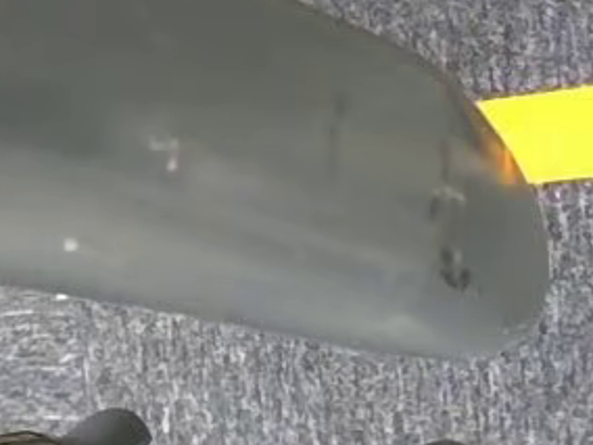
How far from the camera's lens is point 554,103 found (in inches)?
23.78

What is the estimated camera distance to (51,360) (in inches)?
30.96

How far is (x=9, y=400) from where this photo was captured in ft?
2.657

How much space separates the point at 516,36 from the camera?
612 mm

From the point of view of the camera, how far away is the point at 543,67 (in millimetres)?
606

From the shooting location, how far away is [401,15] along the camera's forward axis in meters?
0.643
